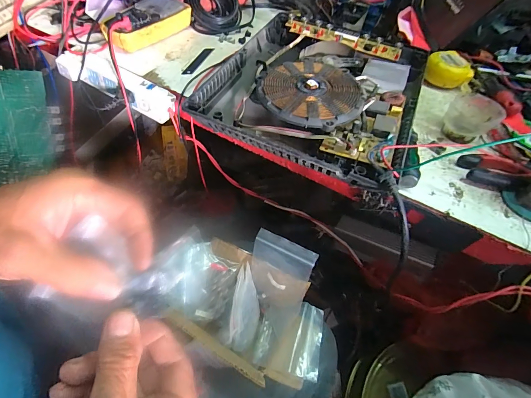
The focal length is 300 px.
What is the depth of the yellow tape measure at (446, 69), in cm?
50.8
